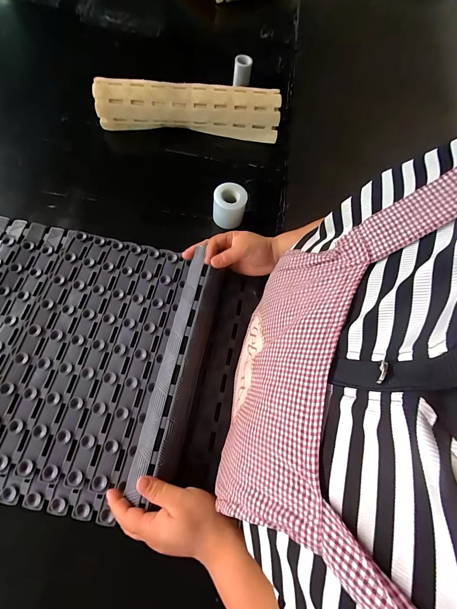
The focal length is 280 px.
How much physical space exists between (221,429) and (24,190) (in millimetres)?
615

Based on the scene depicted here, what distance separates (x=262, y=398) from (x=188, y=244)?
1.436ft

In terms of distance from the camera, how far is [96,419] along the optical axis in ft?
1.366

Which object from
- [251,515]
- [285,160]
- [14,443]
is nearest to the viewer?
[251,515]

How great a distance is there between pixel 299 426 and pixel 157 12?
1301 millimetres

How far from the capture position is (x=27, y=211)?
1.804 ft

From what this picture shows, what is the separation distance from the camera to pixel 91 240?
525 mm

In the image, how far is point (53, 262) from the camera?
51.0 cm

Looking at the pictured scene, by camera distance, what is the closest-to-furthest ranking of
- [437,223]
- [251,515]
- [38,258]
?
[437,223] < [251,515] < [38,258]

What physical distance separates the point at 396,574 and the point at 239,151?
0.773 m

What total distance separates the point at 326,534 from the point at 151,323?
37.9 centimetres

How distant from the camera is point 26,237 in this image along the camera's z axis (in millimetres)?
521

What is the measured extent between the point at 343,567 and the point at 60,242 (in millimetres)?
599

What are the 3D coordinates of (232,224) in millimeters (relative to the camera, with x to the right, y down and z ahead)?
(9, -164, 564)

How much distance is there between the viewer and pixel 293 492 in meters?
0.190

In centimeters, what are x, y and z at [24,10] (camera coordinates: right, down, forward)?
(-61.9, -89.2, 83.6)

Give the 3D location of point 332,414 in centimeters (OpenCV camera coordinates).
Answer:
(7.1, 7.5, 18.8)

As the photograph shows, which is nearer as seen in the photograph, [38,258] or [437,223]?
[437,223]

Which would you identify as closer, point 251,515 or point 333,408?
point 333,408

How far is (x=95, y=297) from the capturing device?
480mm

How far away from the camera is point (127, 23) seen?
2.668 ft

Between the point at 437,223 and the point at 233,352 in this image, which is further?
the point at 233,352

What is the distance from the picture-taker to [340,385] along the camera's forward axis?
193 mm
